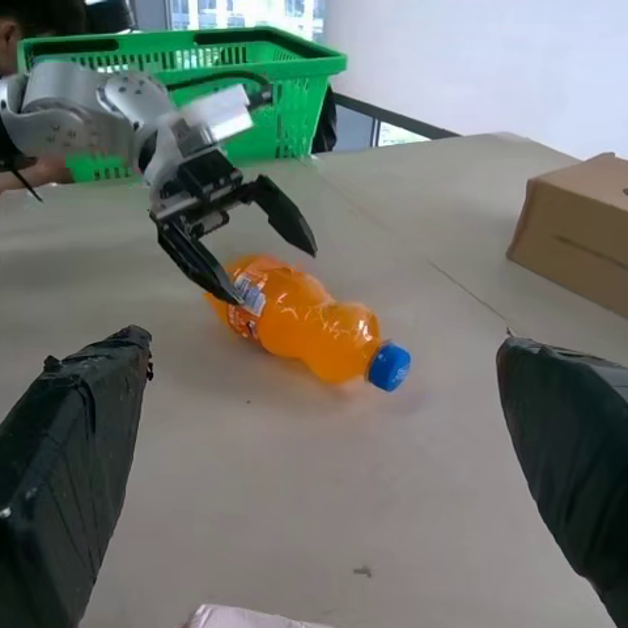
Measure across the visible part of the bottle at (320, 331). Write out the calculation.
Physical size ≈ 12.5 cm
Edge pixels: (233, 282), (403, 377)
Size in pixels = √((403 − 233)² + (377 − 282)²) = 195 px
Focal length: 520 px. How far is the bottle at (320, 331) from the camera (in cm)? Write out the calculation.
Distance from the camera = focal length × physical size / size in pixels = 520 × 12.5 / 195 = 33.3 cm
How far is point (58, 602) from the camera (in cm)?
6.2
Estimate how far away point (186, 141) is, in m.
0.340
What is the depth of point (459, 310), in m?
0.418
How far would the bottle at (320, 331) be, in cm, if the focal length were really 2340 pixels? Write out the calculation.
Distance from the camera = focal length × physical size / size in pixels = 2340 × 12.5 / 195 = 150.0 cm
